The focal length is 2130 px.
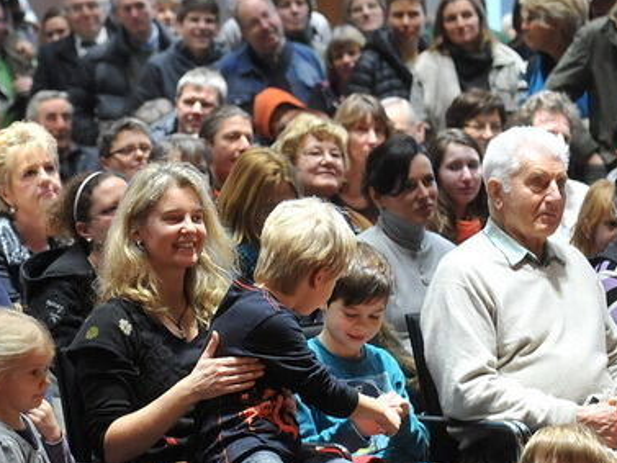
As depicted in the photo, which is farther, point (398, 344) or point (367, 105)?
point (367, 105)

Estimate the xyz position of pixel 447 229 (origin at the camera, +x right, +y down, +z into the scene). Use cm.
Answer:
(40, 0, 622)

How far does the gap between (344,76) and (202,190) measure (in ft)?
14.4

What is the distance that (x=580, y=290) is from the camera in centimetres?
517

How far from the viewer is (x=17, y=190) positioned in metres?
5.87

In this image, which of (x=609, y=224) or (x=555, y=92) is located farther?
(x=555, y=92)

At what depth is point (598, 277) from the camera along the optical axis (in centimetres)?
539

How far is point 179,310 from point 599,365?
1055 mm

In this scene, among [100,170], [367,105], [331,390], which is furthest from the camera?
[367,105]

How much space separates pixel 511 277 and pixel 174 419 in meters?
1.02

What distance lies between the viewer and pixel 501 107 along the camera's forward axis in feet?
23.3

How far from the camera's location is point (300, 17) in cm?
945

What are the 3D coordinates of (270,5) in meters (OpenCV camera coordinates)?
(-0.15, -0.92, 8.67)

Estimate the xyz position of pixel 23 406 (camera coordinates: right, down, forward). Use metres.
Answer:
(-0.57, 0.35, 4.23)

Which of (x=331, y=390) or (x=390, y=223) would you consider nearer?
(x=331, y=390)

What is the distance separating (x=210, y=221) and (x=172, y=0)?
6219 millimetres

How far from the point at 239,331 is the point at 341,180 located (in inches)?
73.7

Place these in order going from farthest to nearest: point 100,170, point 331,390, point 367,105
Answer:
point 367,105, point 100,170, point 331,390

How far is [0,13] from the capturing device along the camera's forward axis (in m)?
10.5

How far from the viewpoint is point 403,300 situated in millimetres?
5572

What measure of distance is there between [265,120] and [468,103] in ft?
3.33

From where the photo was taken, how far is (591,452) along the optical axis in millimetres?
4135

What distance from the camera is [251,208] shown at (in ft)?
18.6
